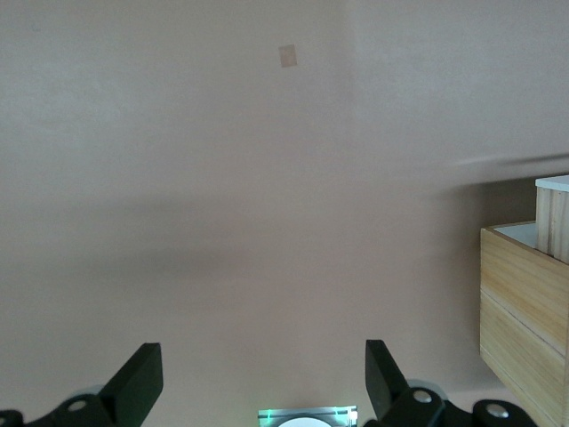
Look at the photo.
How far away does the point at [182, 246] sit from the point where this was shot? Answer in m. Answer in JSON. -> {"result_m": 0.588}
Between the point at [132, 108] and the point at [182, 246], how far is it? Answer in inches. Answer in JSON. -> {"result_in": 9.3}
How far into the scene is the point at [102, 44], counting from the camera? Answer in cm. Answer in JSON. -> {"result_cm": 50.8}
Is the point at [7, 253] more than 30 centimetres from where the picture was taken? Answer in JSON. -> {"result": true}
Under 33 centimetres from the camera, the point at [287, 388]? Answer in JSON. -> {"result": false}
